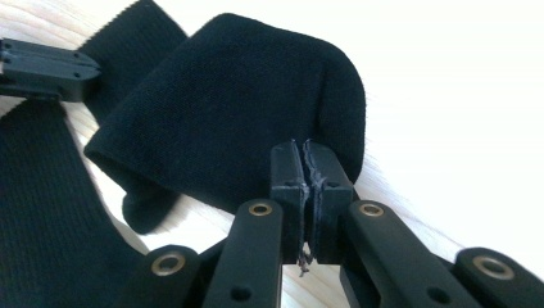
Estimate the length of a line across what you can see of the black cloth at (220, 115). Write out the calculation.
Actual span ≈ 11.4 cm
Edge pixels: (85, 151), (359, 79)
Span in the image = √((359 − 85)² + (151 − 79)²) = 283 px
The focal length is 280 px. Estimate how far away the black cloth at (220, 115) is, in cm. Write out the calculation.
Depth = focal length × actual span / span in the image = 280 × 11.4 / 283 = 11.3 cm
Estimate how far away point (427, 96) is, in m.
0.143
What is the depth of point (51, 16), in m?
0.193
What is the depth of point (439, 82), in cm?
14.4
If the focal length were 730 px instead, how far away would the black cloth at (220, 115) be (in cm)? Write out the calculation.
Depth = focal length × actual span / span in the image = 730 × 11.4 / 283 = 29.4 cm
